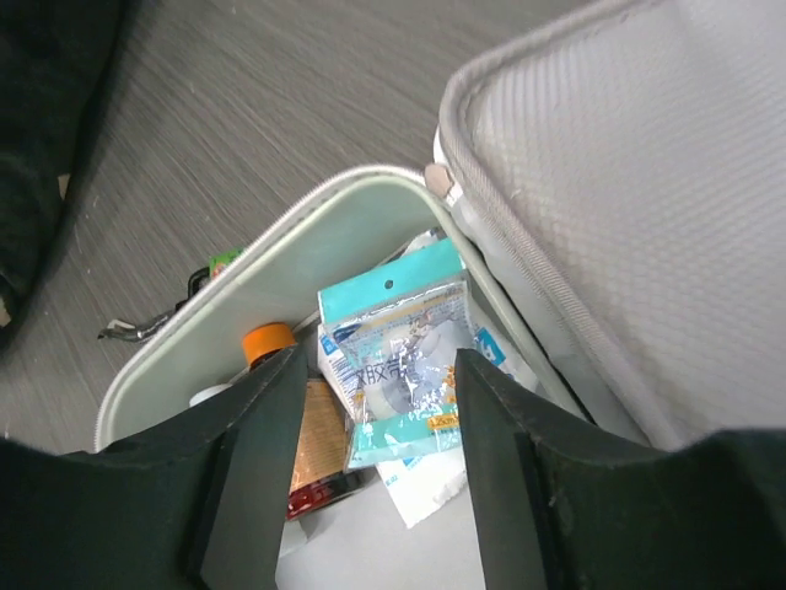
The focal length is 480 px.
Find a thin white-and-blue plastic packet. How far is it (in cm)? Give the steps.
Position in the image: (397, 318)
Endpoints: (388, 263), (422, 455)
Apparent size = √((422 - 388)² + (455 - 263)²) = 195 px
Actual size ≈ 9.1 cm
Depth = focal length · actual size / apparent size = 480 · 9.1 / 195 = 22.4 cm
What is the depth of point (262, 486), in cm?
10.0
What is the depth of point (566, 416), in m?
0.091
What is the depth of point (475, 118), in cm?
16.5
